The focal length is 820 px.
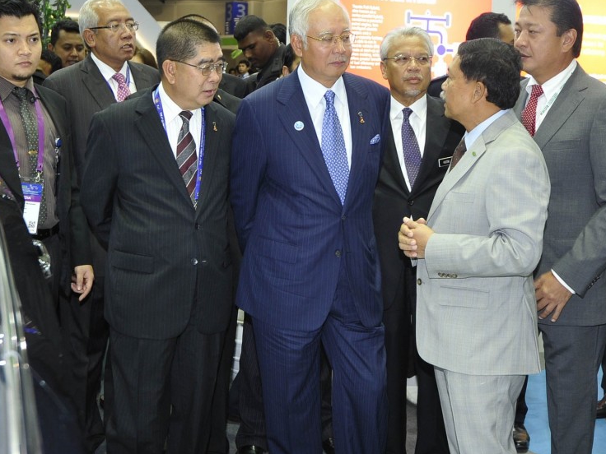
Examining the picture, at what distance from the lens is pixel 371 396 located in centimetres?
275

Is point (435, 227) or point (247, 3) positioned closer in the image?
point (435, 227)

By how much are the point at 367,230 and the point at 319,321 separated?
1.19ft

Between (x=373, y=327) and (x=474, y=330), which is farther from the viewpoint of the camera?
(x=373, y=327)

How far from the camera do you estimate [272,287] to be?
8.83 feet

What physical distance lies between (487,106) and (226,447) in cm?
171

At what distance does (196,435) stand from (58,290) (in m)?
0.81

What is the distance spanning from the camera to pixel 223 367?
3269 millimetres

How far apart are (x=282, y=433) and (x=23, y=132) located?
1.38 meters

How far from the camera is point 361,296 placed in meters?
2.74

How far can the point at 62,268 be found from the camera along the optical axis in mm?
3040

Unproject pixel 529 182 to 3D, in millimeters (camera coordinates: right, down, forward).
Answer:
(611, -121, 2232)

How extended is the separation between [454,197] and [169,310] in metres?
0.99

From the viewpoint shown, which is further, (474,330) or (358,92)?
(358,92)

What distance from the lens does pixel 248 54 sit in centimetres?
492

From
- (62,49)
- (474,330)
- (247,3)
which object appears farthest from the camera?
(247,3)

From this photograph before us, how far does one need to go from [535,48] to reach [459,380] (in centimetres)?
110

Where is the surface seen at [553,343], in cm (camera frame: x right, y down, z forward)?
(81, 38, 267)

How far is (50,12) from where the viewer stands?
5.23 m

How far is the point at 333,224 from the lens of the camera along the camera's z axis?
8.74 ft

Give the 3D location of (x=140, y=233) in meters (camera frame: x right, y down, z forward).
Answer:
(-0.53, 0.02, 2.66)

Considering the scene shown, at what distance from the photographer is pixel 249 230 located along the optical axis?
282 centimetres

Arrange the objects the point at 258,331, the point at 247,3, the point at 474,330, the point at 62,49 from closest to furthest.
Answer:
1. the point at 474,330
2. the point at 258,331
3. the point at 62,49
4. the point at 247,3
